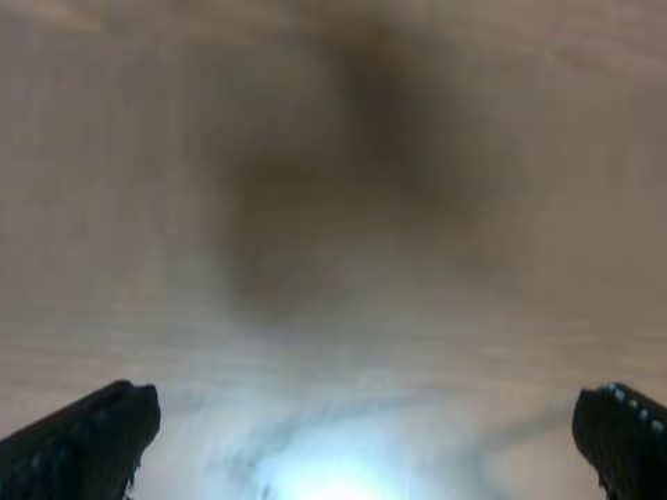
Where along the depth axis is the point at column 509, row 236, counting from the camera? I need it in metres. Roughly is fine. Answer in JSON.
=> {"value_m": 0.24}
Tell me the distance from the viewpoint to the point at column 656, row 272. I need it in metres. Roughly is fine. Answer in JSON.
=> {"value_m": 0.24}
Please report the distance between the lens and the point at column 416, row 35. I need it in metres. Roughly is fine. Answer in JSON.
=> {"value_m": 0.25}
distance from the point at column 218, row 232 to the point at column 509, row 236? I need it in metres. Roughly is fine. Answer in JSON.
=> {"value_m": 0.15}
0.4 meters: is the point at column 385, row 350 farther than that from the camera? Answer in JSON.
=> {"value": false}
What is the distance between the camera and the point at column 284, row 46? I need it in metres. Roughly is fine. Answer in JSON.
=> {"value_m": 0.24}
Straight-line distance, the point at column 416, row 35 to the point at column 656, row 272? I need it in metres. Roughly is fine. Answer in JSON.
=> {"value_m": 0.19}
